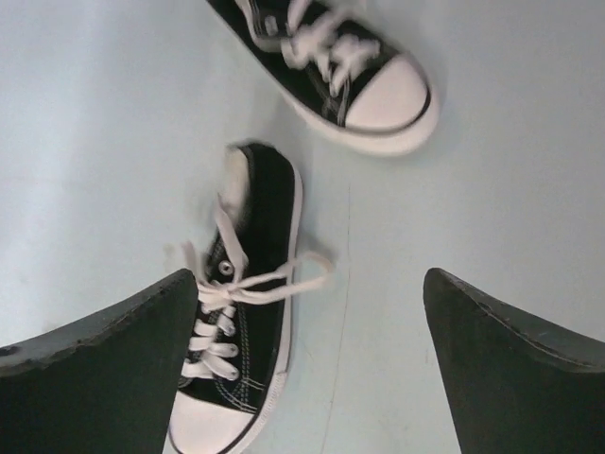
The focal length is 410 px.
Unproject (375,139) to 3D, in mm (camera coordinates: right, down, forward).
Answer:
(56, -67, 310)

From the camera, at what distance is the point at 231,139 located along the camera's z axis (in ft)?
1.227

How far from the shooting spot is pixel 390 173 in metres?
0.333

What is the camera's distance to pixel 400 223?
327mm

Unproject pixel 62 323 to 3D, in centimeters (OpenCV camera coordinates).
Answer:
(-23.2, 9.3, 39.6)

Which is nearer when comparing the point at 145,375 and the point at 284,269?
the point at 145,375

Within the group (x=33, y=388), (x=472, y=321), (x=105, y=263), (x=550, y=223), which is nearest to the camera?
(x=33, y=388)

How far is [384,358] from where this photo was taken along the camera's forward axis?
1.041 feet

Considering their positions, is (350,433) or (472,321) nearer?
(472,321)

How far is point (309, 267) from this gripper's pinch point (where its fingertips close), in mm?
193

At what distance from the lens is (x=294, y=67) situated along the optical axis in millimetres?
334

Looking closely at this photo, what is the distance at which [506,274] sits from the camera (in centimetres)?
30.2

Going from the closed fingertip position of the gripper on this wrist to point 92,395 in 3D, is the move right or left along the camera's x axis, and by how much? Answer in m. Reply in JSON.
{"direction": "left", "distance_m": 0.044}

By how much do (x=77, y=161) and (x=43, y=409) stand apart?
1.331 ft

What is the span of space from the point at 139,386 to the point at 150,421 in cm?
1.3

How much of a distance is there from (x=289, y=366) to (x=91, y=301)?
0.671ft

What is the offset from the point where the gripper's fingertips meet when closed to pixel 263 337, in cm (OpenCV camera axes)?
(-3.2, 6.6, 16.3)

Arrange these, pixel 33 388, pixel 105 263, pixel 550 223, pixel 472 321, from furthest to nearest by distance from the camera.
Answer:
1. pixel 105 263
2. pixel 550 223
3. pixel 472 321
4. pixel 33 388

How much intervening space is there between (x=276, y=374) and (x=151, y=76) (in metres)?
0.307

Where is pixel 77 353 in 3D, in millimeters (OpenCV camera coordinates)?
(-43, 24, 78)

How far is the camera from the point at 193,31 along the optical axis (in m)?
0.399

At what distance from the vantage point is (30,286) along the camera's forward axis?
411mm

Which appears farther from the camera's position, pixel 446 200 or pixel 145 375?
pixel 446 200

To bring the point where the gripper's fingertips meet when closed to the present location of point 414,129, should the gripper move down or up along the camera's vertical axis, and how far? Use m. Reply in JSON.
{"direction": "up", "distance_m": 0.090}

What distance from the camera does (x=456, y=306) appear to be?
4.51 inches

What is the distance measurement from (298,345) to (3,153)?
38.0cm

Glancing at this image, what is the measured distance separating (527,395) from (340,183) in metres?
0.275
